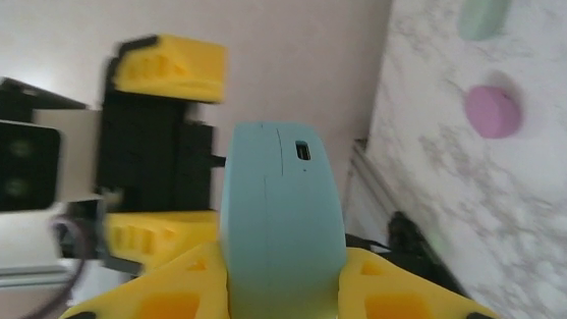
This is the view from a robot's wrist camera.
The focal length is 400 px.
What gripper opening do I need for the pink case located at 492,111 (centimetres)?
Approximately 5.0 centimetres.
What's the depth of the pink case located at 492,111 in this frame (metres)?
That's 0.376 metres.
